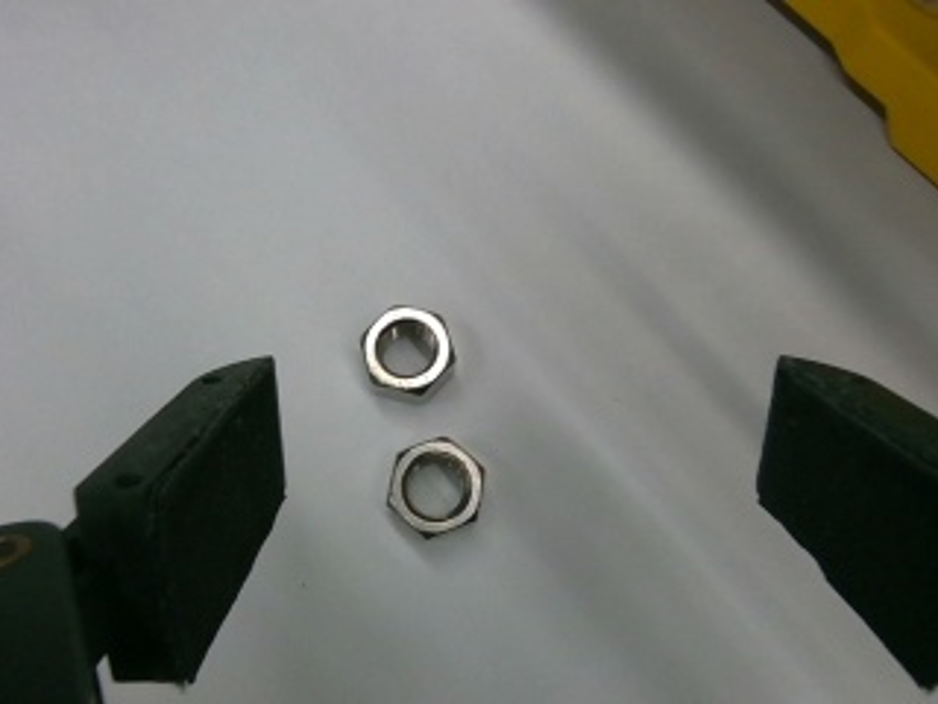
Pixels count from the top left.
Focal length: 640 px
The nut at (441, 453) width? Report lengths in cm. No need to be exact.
Around 2 centimetres.
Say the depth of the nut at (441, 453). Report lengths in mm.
Around 146 millimetres.
